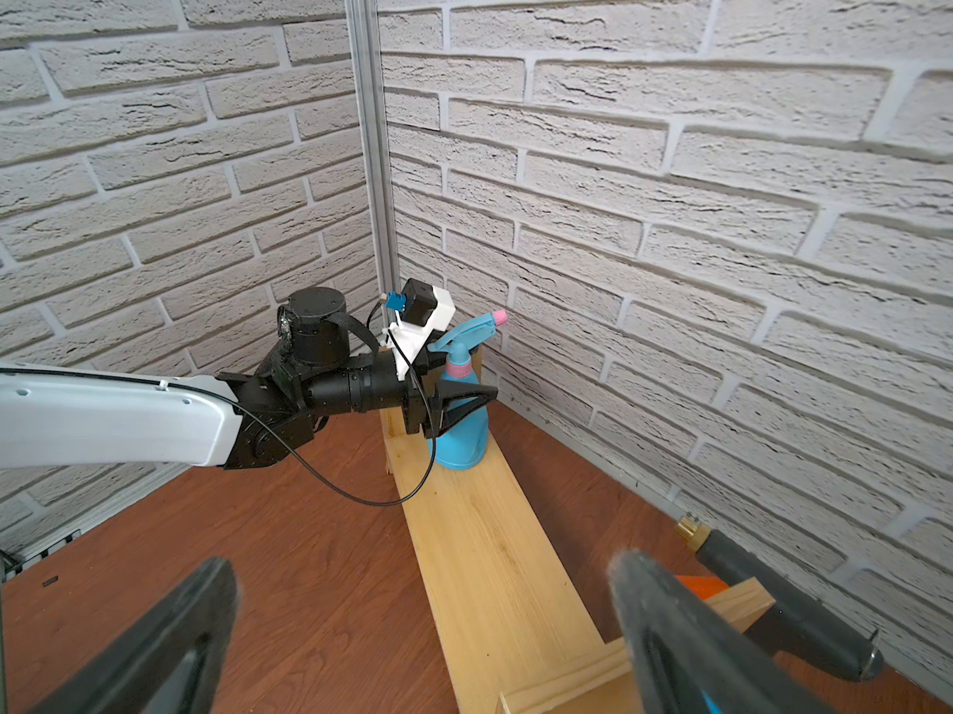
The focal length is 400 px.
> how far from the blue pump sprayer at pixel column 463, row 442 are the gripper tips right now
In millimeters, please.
Something like 412 mm.
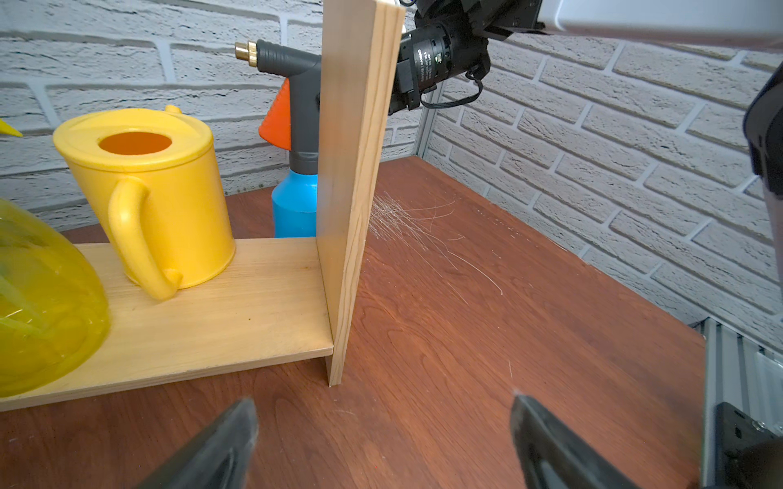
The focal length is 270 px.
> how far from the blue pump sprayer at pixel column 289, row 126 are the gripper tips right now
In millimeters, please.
Something like 286 mm.
